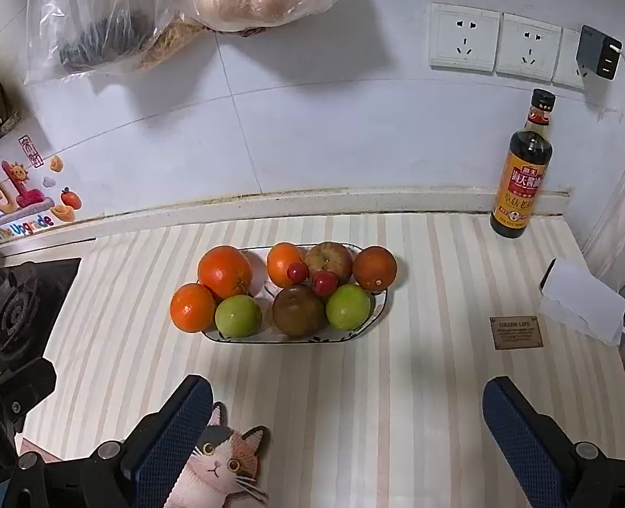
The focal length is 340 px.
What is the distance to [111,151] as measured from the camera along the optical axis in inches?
19.59

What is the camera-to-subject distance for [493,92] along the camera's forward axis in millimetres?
369

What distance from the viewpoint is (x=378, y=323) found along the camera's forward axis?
0.422 m

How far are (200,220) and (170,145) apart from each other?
0.161 meters

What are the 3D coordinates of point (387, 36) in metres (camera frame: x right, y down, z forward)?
(0.083, -0.267, 0.339)

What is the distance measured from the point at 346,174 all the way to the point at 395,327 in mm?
248

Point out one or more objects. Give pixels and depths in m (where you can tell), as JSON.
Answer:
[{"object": "brown fruit", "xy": [297, 309], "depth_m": 0.386}, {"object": "white oval plate", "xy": [295, 339], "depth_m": 0.418}, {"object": "apple", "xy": [330, 259], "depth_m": 0.417}, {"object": "gas stove", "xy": [7, 311]}, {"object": "white paper", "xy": [581, 306], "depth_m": 0.360}, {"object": "dark sauce bottle", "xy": [524, 170], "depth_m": 0.382}]

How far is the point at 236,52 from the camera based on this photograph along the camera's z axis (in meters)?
0.372

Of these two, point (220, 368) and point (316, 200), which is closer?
point (220, 368)

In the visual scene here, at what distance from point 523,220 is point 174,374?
1.844ft

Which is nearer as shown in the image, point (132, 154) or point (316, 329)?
point (316, 329)

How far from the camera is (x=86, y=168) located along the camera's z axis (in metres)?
0.526

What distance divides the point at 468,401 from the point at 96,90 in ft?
2.238

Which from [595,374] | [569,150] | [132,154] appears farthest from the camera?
[132,154]

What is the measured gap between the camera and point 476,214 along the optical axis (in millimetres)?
523

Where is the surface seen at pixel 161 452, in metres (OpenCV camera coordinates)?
(-0.043, 0.053, 0.074)

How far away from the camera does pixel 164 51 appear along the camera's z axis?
0.328m

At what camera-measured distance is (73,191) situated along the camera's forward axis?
1.872 feet
